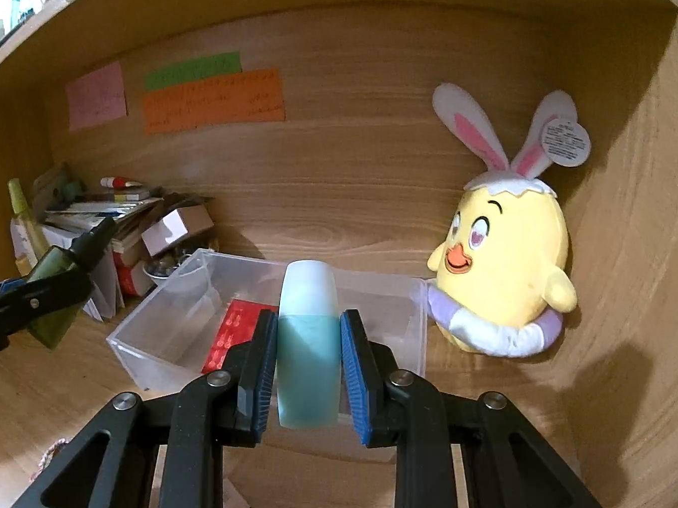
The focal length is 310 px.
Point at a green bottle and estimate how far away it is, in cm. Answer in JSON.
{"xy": [58, 325], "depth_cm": 13.1}
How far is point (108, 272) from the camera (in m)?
0.35
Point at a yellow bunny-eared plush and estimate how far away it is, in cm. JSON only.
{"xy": [506, 262], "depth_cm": 21.8}
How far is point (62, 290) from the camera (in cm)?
12.8
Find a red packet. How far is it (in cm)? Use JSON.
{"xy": [236, 333], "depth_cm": 30.8}
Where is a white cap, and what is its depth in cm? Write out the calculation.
Location: (308, 289)
Opposite edges: (282, 288), (335, 289)
Apparent size = √((335 - 282)² + (289 - 288)²) = 53 px
Actual size ≈ 2.3 cm
Distance = focal length · actual size / apparent size = 310 · 2.3 / 53 = 13.5 cm
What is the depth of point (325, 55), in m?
0.30
